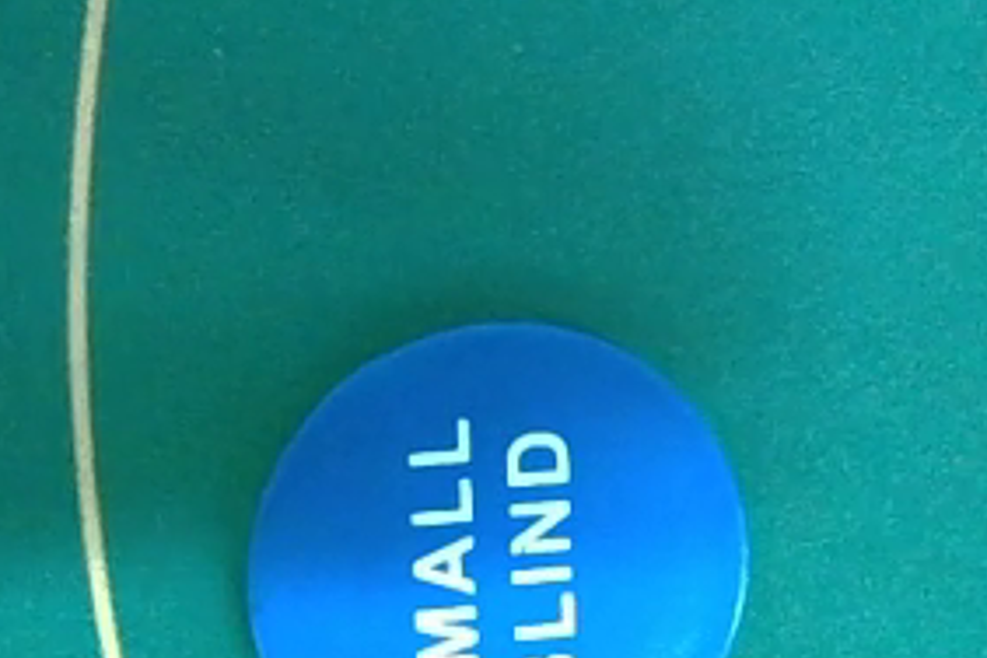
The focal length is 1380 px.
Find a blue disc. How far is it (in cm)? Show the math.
Pixel: (502, 526)
Endpoints: (250, 568), (743, 568)
Apparent size = 743 - 250 = 493 px
Physical size: about 4.8 cm
Distance = focal length * physical size / apparent size = 1380 * 4.8 / 493 = 13.4 cm
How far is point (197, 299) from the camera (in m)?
0.131
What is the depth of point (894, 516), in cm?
14.3
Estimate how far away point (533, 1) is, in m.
0.134
